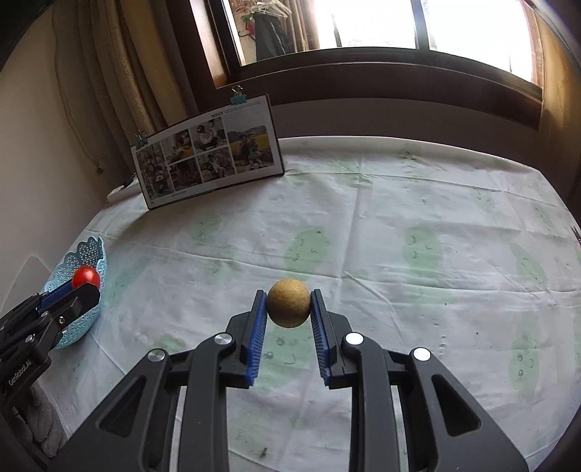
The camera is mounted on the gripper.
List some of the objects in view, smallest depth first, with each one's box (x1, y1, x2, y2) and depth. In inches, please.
1. teal binder clip: [230, 85, 246, 105]; 12.2 in
2. photo desk calendar: [131, 95, 284, 209]; 13.7 in

